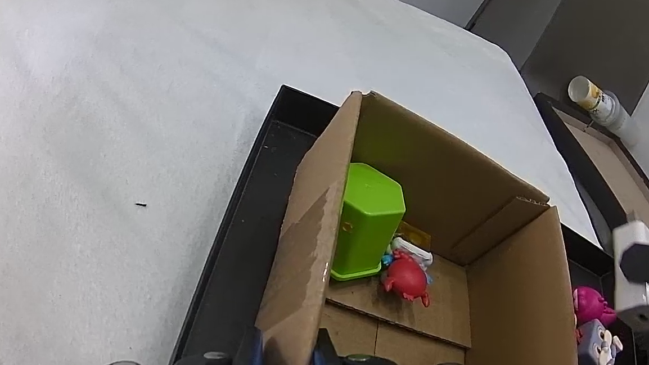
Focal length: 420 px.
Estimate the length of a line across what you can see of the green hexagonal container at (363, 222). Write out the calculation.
Physical size ≈ 6.1 cm
Edges: (361, 278), (379, 171)
Size in the image = √((379 − 361)² + (278 − 171)²) = 109 px
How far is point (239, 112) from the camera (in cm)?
30.6
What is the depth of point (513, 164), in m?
0.409
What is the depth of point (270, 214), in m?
0.259
